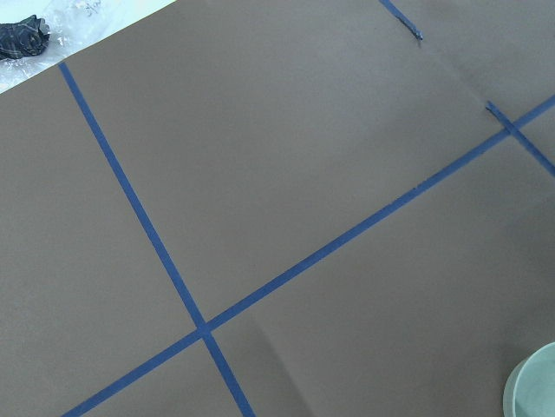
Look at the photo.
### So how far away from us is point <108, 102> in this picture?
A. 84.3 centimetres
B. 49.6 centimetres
B

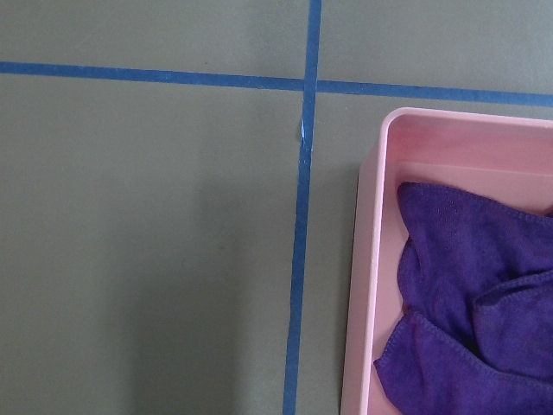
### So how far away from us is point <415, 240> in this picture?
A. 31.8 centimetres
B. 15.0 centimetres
A

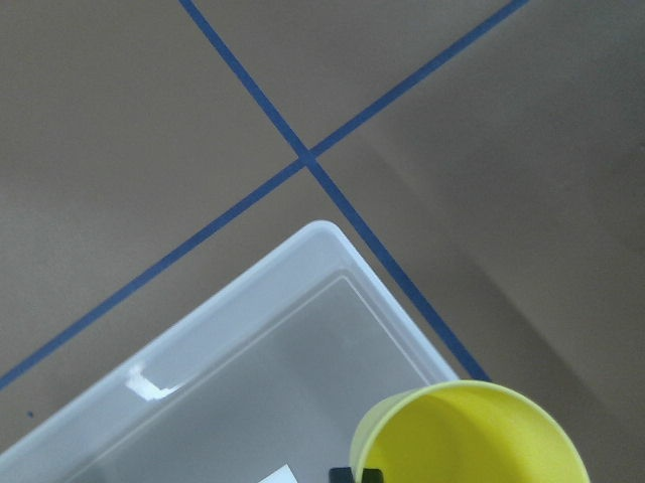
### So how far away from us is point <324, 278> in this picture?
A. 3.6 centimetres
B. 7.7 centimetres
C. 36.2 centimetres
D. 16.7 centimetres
C

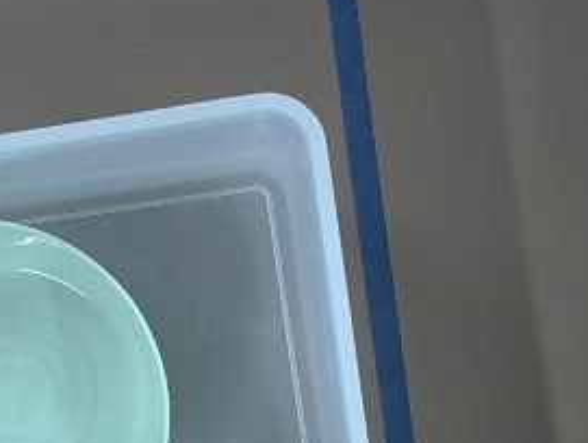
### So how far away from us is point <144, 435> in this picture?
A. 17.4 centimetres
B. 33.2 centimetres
B

